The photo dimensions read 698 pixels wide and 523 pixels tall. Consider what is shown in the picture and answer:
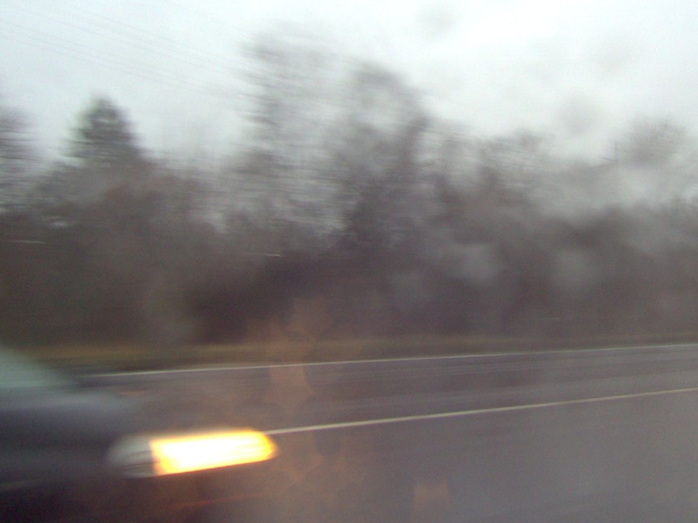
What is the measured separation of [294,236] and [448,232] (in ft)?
17.7

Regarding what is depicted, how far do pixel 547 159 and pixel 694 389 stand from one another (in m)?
17.5

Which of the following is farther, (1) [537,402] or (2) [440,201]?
(2) [440,201]

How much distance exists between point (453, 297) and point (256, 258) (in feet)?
22.3

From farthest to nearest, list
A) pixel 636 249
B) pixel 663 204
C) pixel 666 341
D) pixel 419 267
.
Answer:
1. pixel 663 204
2. pixel 636 249
3. pixel 419 267
4. pixel 666 341

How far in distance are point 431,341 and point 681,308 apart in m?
16.4

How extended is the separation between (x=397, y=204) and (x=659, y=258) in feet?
38.1

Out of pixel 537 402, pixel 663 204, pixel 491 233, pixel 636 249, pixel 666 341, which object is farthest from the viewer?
pixel 663 204

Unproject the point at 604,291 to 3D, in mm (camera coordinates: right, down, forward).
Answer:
(11328, 1256, 26668)

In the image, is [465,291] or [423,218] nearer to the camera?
[465,291]

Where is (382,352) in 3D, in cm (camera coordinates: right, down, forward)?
(68, 173, 1213)

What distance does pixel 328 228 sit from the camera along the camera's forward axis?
73.0 feet

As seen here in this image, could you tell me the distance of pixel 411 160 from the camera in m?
18.5

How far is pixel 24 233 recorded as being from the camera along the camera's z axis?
16453 mm

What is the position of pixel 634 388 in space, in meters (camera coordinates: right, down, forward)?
(3.91, 1.66, 8.17)

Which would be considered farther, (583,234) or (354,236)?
(583,234)

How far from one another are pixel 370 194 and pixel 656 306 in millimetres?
11678

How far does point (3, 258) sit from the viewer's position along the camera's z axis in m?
17.0

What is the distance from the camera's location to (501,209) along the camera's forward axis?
21.3m

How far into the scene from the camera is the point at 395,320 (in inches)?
687

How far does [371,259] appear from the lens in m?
21.5

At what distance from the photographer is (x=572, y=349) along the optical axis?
1263 cm

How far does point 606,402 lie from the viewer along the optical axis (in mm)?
7662
